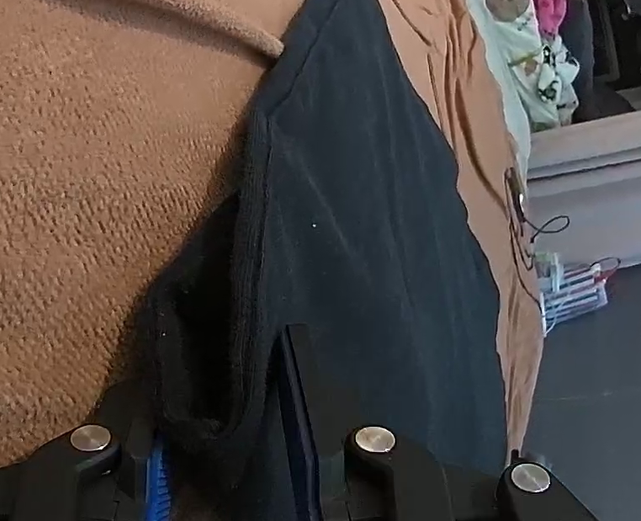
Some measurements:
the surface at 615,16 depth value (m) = 1.95
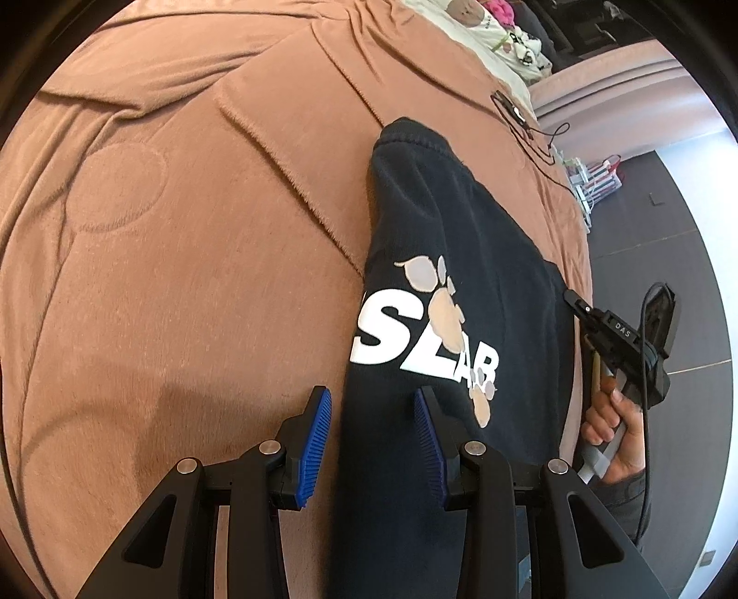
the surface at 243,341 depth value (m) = 0.10
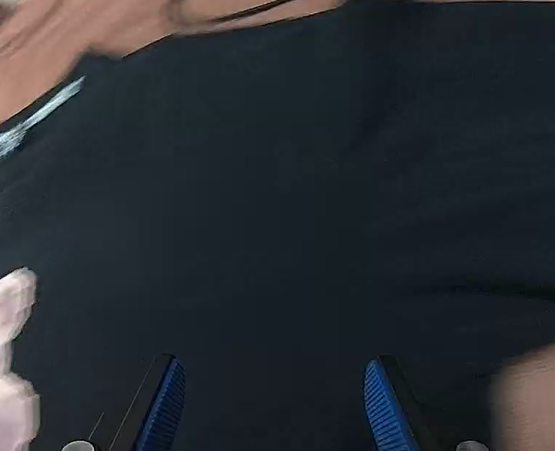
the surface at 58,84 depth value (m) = 0.37
